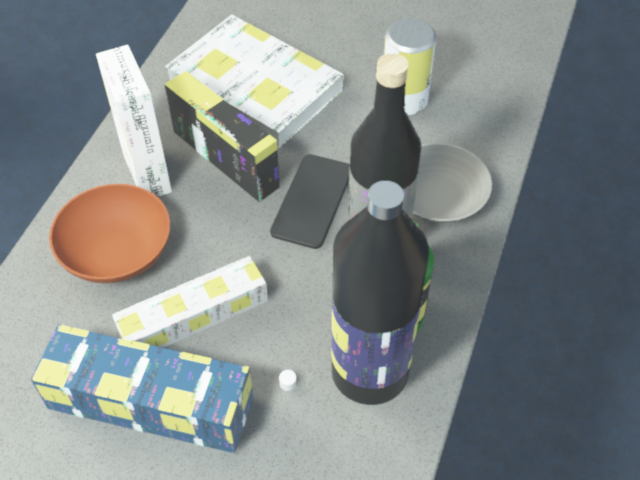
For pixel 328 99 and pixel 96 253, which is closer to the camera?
pixel 96 253

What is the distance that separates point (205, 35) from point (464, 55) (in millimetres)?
382

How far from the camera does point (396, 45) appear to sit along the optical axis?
113.4 centimetres

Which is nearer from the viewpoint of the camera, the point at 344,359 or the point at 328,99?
the point at 344,359

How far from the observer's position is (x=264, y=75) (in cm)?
123.0

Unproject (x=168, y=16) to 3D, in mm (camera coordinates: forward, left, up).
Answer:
(2425, 418, 617)

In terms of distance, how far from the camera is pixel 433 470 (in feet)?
3.021

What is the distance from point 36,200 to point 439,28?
3.671 feet

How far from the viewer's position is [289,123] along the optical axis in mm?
1182

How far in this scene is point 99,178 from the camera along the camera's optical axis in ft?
3.806

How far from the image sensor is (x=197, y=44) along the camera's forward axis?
1269 mm

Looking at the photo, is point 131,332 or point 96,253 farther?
point 96,253

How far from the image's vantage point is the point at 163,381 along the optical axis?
904 mm

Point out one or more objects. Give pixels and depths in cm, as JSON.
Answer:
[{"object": "book", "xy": [260, 77], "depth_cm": 122.8}, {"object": "bowl", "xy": [450, 183], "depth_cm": 114.8}]

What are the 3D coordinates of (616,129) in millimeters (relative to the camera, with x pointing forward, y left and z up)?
(2167, -731, 273)

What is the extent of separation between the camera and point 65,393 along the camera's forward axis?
91.4 centimetres

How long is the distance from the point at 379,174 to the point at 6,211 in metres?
1.345

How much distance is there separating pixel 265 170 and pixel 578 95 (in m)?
1.381
